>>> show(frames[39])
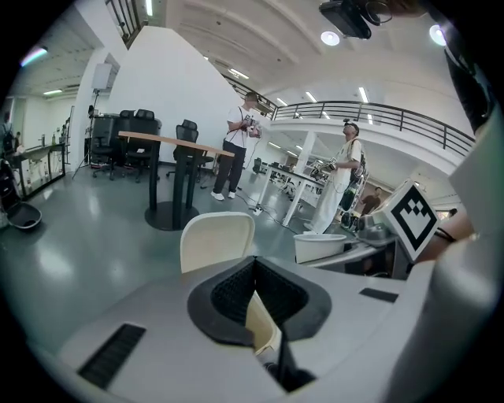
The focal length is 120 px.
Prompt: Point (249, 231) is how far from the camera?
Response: 0.32 meters

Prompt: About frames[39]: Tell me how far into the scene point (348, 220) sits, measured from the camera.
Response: 2.38 meters

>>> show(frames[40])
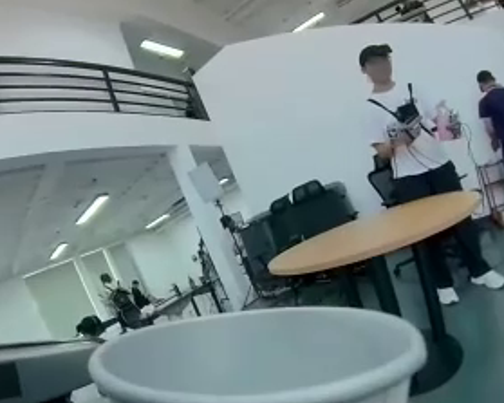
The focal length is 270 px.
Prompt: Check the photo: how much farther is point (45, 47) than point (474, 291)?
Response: 1.50 meters

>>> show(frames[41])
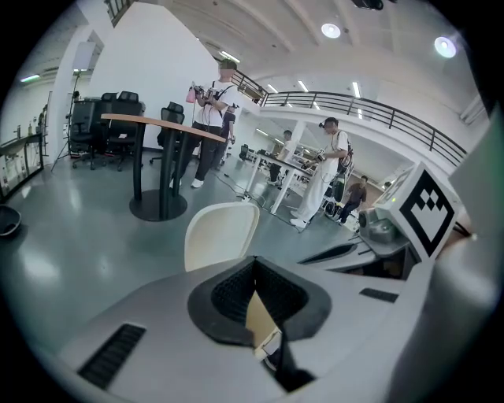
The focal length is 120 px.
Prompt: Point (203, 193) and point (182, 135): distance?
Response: 0.78 meters

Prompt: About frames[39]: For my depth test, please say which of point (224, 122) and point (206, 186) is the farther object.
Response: point (224, 122)

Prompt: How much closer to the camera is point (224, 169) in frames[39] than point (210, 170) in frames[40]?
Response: 1.15 meters

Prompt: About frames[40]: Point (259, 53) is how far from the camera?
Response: 3.79 meters

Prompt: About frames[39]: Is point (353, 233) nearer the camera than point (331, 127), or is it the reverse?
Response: point (353, 233)

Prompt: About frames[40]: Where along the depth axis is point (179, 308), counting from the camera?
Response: 2.76 meters

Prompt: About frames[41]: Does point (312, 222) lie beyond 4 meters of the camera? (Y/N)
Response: N

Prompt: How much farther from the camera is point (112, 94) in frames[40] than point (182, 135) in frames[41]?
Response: 2.36 meters

